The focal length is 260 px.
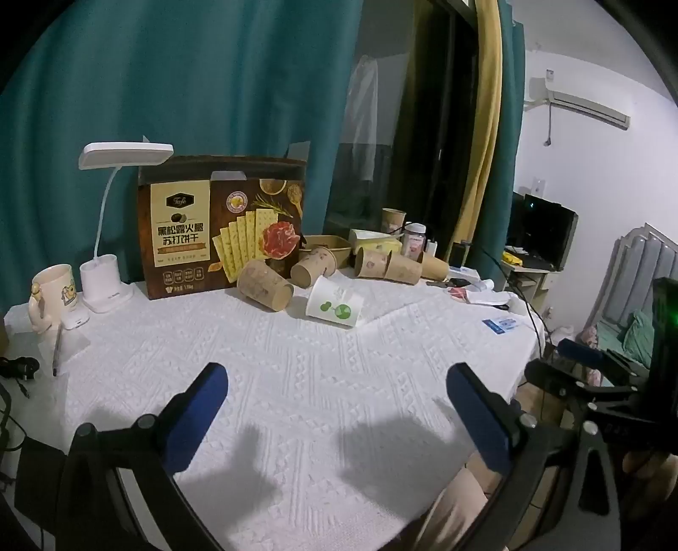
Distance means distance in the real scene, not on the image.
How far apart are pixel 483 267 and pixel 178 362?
4.109 feet

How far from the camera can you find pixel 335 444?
0.233 m

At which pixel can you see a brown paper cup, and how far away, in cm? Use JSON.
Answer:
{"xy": [264, 285], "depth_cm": 42.9}

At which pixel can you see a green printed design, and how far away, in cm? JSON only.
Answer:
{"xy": [343, 311], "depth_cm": 40.9}

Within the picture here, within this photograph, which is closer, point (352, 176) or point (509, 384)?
point (509, 384)

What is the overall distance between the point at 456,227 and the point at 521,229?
0.927 m

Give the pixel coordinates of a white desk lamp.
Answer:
(101, 277)

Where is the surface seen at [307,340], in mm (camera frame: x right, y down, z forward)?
(-43, 77, 386)

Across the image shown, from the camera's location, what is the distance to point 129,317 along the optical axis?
0.341m

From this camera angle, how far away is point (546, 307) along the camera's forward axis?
5.146 feet

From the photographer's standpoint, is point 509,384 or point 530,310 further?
point 530,310

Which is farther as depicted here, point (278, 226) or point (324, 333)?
point (278, 226)

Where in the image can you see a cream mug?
(53, 290)

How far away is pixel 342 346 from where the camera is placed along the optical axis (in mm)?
388

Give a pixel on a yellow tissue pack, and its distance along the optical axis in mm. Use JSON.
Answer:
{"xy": [375, 243], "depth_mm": 653}

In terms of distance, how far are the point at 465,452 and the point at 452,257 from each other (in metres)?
0.599

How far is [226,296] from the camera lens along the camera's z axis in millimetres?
469

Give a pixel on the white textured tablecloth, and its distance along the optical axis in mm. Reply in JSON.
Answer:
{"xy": [297, 382], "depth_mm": 308}

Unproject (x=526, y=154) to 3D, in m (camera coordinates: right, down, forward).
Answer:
(1.599, -1.133, 1.519)

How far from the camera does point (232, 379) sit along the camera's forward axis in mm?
289

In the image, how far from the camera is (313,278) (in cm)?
53.0

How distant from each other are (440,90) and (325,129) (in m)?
0.963

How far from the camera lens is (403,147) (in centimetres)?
123.6
